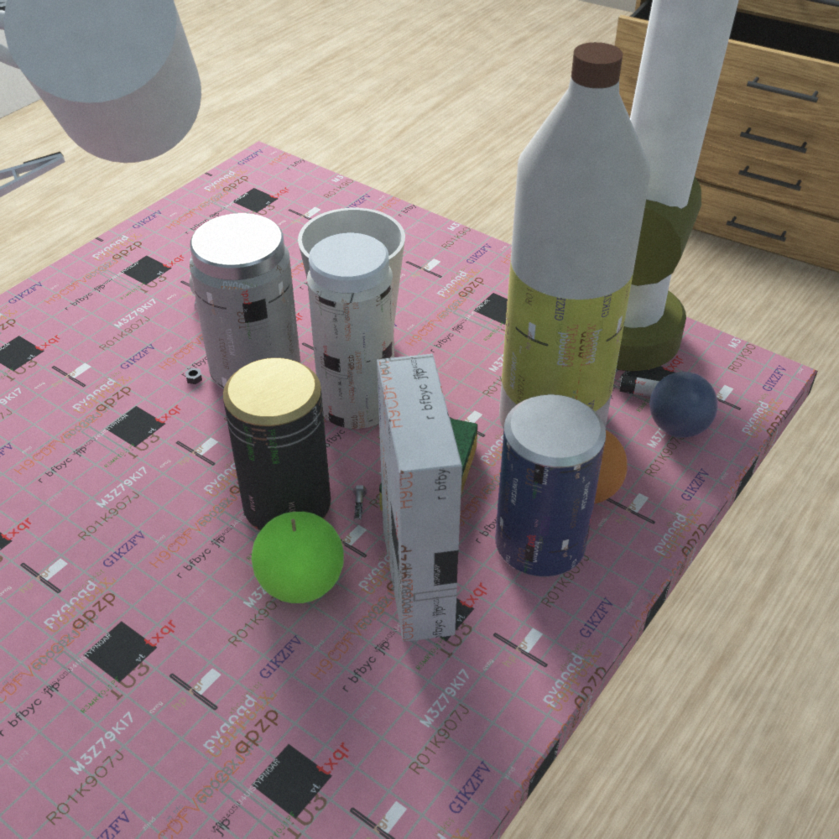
What's the depth of the jar at pixel <243, 293> in this frame (metres)? Format: JSON -> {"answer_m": 0.79}
I want to know how far the box at pixel <419, 495> is from the camera. In metres, please. Format: JSON -> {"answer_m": 0.60}
I'd like to know which is nearer the camera: the bolt at pixel <359, 502> or the surface at <767, 194>. Format: JSON -> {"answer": "bolt at pixel <359, 502>"}
Find the distance between the surface at <180, 2> and the camera. In metres, please. Format: JSON -> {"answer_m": 3.52}
Quick check: how far is the surface at <767, 194> from the box at pixel <419, 495> (metres)? Format: JSON -> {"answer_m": 2.03}
I want to know how far the surface at <320, 566> is from the camera. In metres, please. Format: JSON -> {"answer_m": 0.69}
Is the surface at <200, 49> in excess of 7.3 meters from the lens? Format: JSON -> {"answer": false}
What distance separates the bolt at pixel <359, 502> from the jar at pixel <243, 293> (metres)? Format: JSON -> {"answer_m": 0.18}
